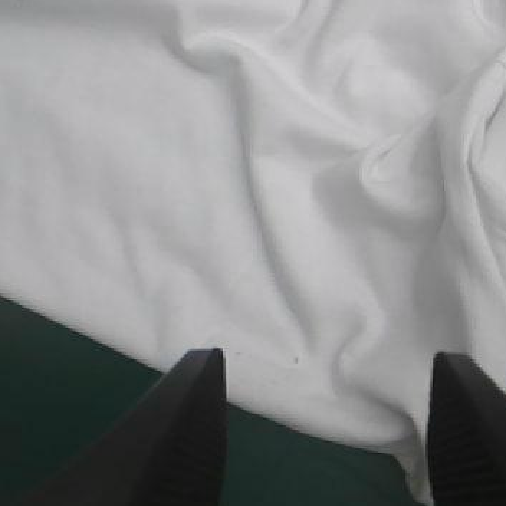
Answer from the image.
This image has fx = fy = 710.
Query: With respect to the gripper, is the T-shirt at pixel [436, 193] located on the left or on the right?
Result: right
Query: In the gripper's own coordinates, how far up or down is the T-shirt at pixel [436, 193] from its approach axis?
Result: down 0.021 meters
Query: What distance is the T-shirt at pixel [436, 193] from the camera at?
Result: around 0.290 meters
